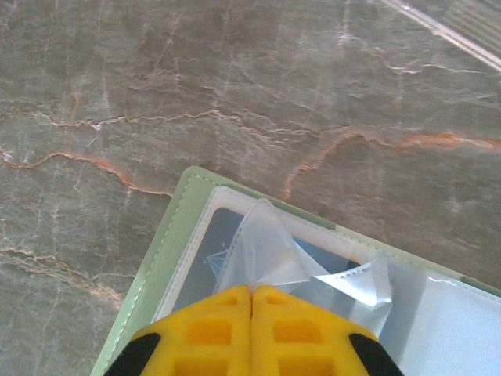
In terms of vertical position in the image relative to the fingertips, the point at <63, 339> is further down.
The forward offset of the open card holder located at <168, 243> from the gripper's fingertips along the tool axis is 25 millimeters.
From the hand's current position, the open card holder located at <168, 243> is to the left.
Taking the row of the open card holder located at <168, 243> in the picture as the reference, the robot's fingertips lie below it.
